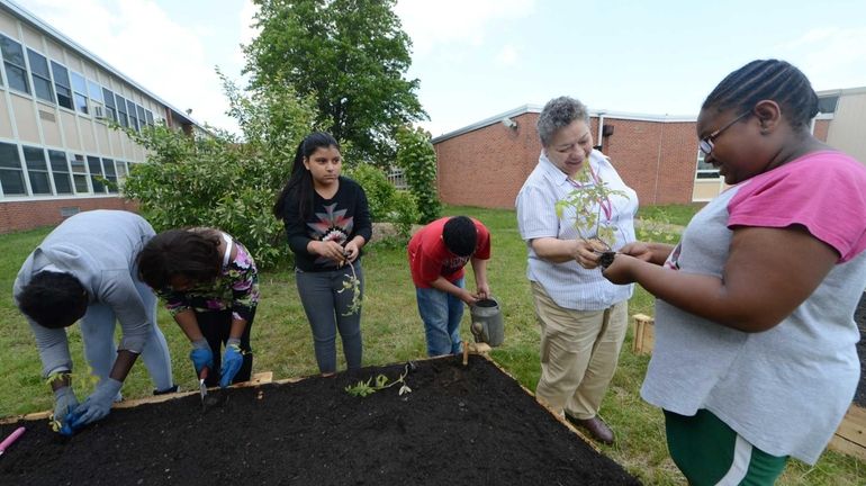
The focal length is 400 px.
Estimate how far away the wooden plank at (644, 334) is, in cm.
323.2
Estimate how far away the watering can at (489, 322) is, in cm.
233.8
